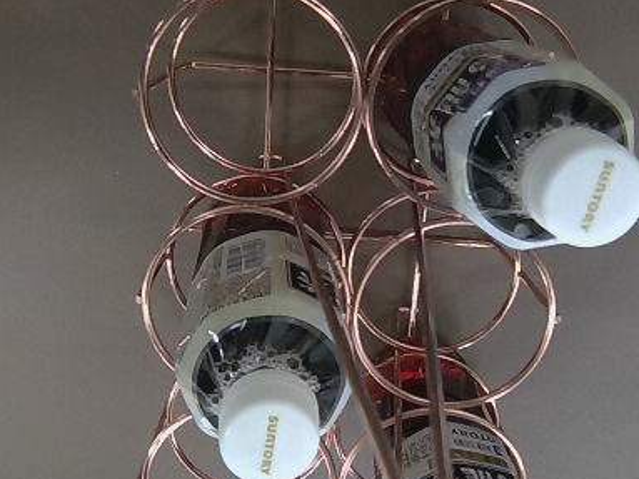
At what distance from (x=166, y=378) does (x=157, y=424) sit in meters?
0.032

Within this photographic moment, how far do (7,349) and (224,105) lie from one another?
0.200 m

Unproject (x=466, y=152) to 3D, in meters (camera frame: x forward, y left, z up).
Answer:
(0.273, -0.052, 0.031)

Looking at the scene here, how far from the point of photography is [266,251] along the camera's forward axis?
346mm

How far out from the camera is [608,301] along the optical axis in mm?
438

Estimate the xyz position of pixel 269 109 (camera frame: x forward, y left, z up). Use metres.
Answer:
(0.418, 0.027, 0.070)

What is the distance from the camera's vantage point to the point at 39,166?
0.439m

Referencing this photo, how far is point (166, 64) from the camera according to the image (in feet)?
1.372

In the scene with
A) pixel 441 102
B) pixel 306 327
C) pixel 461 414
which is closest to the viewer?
pixel 306 327

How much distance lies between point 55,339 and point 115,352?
3.6 centimetres

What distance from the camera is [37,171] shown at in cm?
44.0

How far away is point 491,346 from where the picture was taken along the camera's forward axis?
0.451 m

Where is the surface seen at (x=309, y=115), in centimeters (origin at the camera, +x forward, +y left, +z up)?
(42.0, 0.5, 6.7)

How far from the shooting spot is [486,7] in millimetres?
394

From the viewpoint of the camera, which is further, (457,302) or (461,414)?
(457,302)

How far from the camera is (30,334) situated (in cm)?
46.8

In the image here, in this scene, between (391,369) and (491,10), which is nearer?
(491,10)

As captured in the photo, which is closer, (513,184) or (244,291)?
(513,184)

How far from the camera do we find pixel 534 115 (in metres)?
0.258

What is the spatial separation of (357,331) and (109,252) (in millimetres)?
150

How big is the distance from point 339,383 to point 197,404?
5.3 centimetres

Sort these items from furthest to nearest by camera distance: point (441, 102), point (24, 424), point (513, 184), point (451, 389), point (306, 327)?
point (24, 424)
point (451, 389)
point (441, 102)
point (306, 327)
point (513, 184)

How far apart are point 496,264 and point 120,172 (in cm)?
21.7
